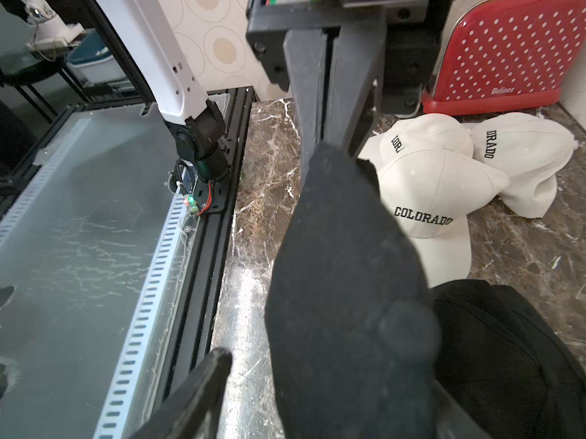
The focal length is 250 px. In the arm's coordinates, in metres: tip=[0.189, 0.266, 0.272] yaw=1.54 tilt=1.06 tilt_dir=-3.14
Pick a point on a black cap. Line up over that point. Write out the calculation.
Black cap: at (510, 372)
Going straight down, the gripper lands at: (322, 386)
Offset right in the picture ≈ 0.166 m
Offset up in the picture ≈ 0.006 m
Picture right, in the arm's axes = (cos(yaw), sin(yaw)) = (cos(1.54), sin(1.54)) = (0.031, 1.000)
Picture up, in the arm's axes = (-sin(yaw), cos(yaw)) = (-1.000, 0.031)
Move = offset right · picture right + offset up · picture up = 0.166 · (0.031, 1.000) + 0.006 · (-1.000, 0.031) = (-0.001, 0.166) m
New position = tip + move = (0.189, 0.266) + (-0.001, 0.166) = (0.188, 0.432) m
Distance to move = √((-0.001)² + 0.166²) = 0.166 m
Lined up to begin with (within 0.02 m)? 0.166 ≥ 0.02, so no
